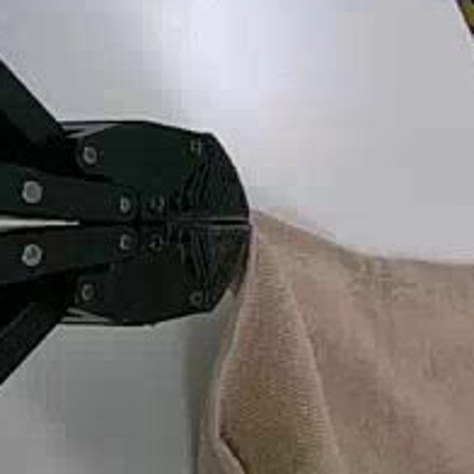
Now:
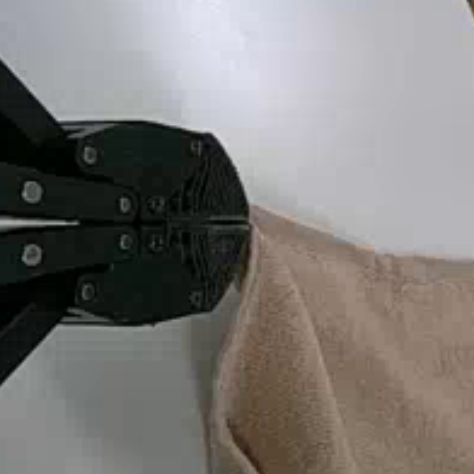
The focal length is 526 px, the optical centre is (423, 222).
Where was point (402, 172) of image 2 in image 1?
[391, 175]
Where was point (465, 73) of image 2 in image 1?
[455, 76]
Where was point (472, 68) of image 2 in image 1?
[462, 72]
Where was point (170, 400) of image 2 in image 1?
[154, 404]
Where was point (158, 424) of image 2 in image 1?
[141, 428]
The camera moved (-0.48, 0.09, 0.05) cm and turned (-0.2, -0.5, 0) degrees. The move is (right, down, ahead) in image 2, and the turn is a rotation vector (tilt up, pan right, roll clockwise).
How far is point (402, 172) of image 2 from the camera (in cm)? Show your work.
Same point in image 1: (391, 175)
Lens distortion: small
Corrected for the turn = (391, 175) rotated by (0.2, 0.5, 0) degrees = (396, 173)
Shift in x = 396 - 402 = -6 px, too small to triangulate
Depth ≈ 38.7 cm
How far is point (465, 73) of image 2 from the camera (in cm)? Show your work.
Same point in image 1: (455, 76)
Lens distortion: small
Corrected for the turn = (455, 76) rotated by (0.2, 0.5, 0) degrees = (460, 74)
Shift in x = 460 - 465 = -5 px, too small to triangulate
Depth ≈ 47.9 cm
